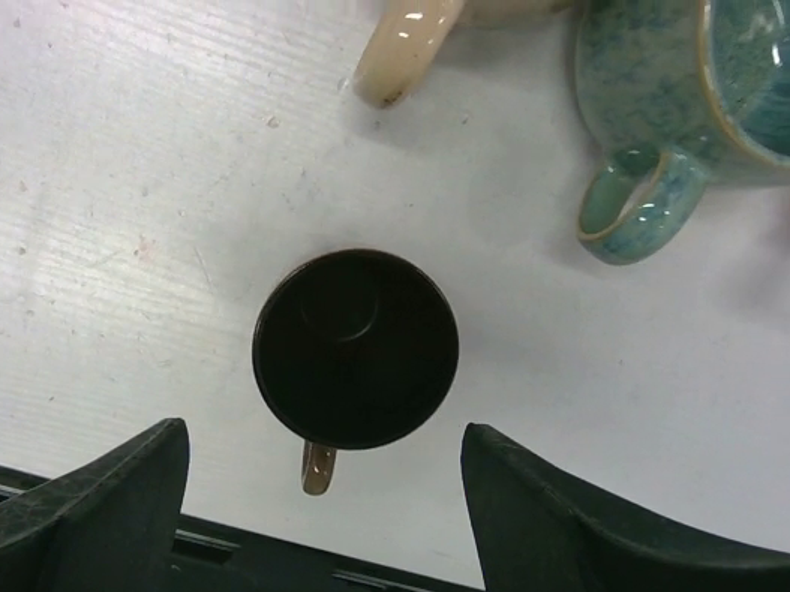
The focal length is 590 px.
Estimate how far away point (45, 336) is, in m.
0.261
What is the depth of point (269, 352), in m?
0.196
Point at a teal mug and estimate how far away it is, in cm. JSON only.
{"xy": [699, 90], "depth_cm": 17.5}
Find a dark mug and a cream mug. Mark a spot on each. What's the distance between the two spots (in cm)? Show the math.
Dark mug: at (354, 348), depth ≈ 26.5 cm
Cream mug: at (406, 38), depth ≈ 17.1 cm
Offset across the image ≈ 9.0 cm
Depth offset = 26.5 - 17.1 = 9.4 cm
Total distance = √(offset across the image² + depth offset²) = √(9.0² + 9.4²) = 13.0 cm
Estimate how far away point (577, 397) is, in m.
0.292
